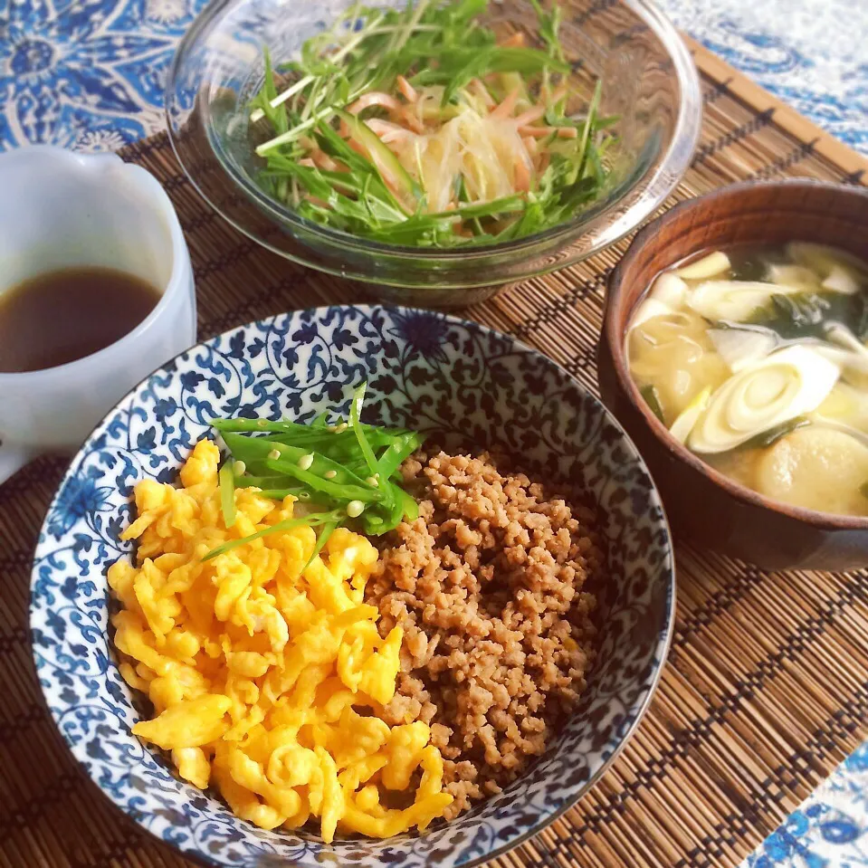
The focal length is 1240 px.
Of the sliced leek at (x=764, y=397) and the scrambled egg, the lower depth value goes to the scrambled egg.
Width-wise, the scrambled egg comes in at 7cm.
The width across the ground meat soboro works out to 5cm.
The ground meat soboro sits 30cm from the camera.
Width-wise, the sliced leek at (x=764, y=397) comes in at 2cm.
